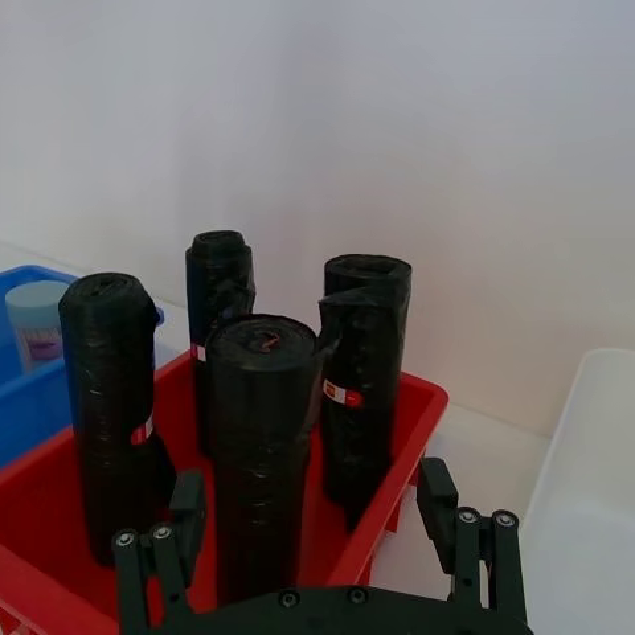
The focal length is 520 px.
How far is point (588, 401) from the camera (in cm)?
31.0
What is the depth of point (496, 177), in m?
0.366
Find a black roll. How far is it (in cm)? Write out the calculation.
Location: (109, 314)
Endpoints: (73, 422), (151, 413)
Size in the image = √((151 - 73)² + (422 - 413)²) = 79 px
Real size ≈ 3.6 cm
Distance from the camera = focal length × real size / size in the image = 520 × 3.6 / 79 = 23.7 cm
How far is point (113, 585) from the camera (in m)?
0.280
